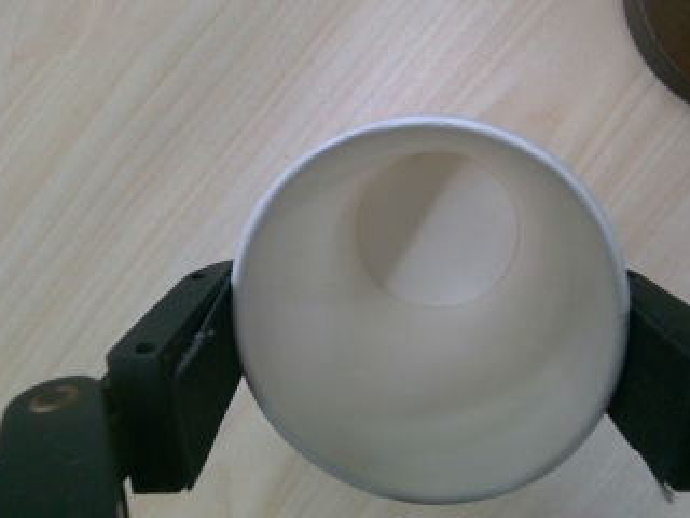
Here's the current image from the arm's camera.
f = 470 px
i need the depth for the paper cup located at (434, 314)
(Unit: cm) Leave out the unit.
12.6
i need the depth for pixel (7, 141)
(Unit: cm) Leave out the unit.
19.4
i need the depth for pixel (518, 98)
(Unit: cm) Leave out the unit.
16.1
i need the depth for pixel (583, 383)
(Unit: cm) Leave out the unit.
7.8
